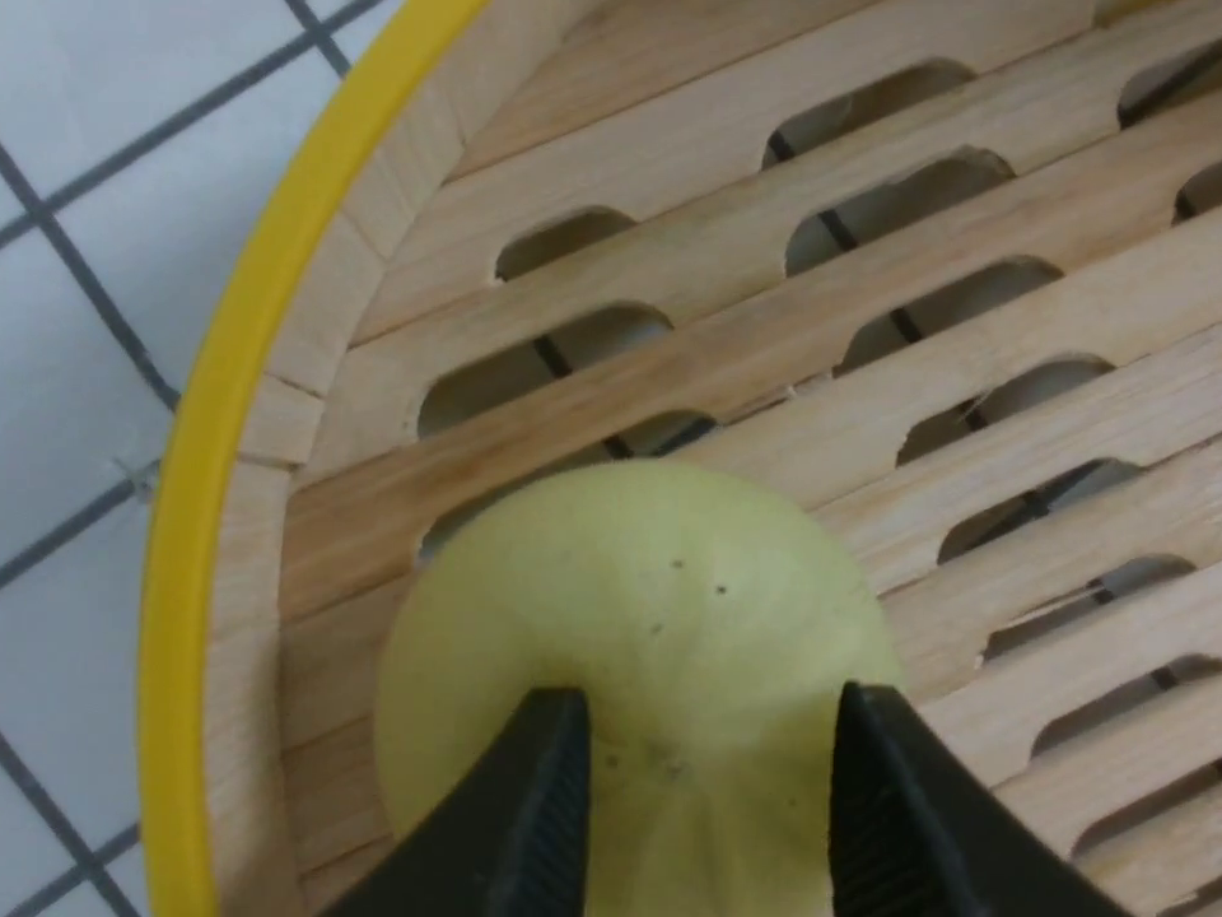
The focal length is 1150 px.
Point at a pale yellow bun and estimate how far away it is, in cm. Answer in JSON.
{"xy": [633, 573], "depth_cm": 11.3}
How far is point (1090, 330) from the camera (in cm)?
14.8
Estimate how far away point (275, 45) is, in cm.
16.7
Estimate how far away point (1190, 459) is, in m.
0.149
